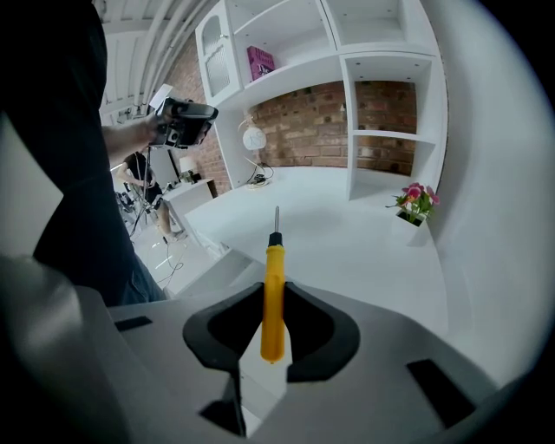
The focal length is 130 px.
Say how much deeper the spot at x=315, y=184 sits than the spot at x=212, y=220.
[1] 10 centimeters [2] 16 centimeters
2
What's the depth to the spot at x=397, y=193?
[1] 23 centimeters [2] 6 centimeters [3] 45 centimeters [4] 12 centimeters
3
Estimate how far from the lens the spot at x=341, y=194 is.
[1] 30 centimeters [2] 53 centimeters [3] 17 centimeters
2
